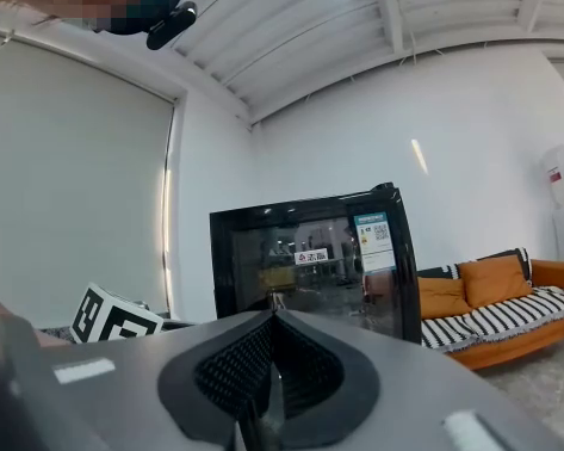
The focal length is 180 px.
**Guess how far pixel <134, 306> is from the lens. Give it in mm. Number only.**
139

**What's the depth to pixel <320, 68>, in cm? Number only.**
160.3

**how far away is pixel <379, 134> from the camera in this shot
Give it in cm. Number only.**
145.3

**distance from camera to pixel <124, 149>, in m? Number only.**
1.047

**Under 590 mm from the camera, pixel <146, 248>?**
No

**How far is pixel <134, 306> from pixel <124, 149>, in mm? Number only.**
1545

